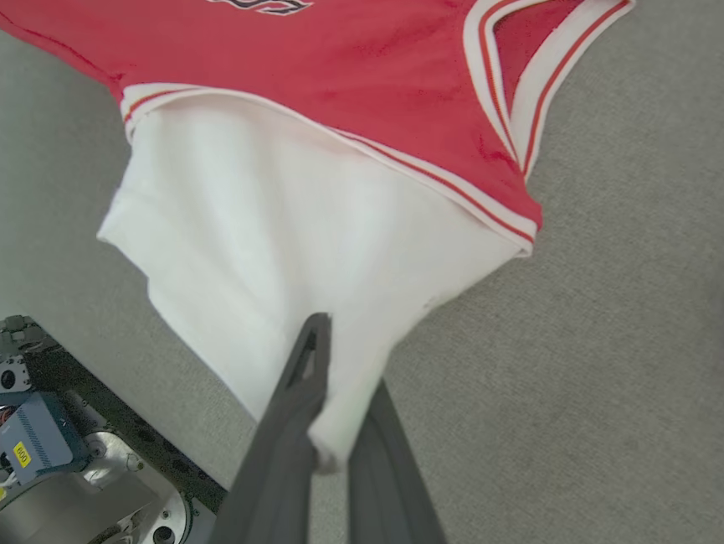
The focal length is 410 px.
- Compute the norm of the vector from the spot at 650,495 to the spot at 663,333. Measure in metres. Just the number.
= 0.080
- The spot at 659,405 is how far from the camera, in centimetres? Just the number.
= 21.1
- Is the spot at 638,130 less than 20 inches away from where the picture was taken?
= Yes.
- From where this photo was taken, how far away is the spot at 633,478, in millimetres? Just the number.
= 210
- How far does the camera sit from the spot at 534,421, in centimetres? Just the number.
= 21.8
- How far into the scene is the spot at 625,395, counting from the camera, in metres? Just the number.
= 0.213
